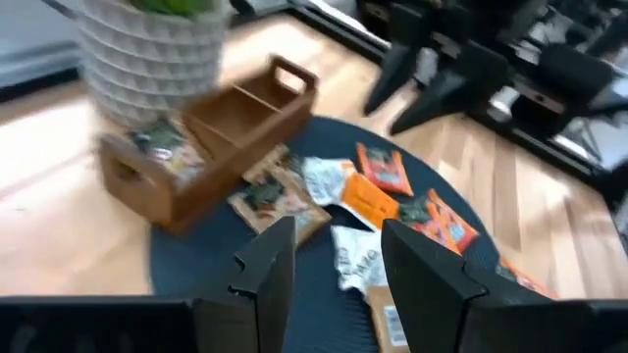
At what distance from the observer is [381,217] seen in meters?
0.349

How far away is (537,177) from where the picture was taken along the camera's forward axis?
1.834 feet

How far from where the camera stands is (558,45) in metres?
0.194

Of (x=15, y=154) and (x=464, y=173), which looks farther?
(x=464, y=173)

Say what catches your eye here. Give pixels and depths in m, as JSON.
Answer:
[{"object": "brown wooden tray", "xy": [231, 124], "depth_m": 0.342}]

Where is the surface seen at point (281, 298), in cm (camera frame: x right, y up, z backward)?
(-0.9, -3.0, -8.0)

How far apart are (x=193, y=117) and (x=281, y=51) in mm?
321

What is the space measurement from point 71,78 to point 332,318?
371 mm

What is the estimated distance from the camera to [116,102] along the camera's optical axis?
30.5 cm

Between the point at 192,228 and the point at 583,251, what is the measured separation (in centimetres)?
52.3

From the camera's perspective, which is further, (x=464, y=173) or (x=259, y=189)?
(x=464, y=173)

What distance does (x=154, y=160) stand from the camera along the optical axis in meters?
0.262

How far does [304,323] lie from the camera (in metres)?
0.253

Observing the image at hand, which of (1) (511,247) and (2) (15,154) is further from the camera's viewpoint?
(1) (511,247)

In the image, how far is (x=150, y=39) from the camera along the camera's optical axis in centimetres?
26.0

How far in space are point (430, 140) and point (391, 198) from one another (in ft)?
0.600

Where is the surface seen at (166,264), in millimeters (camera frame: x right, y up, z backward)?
(-118, -67, -249)

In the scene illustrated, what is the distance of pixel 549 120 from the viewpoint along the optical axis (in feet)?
0.697
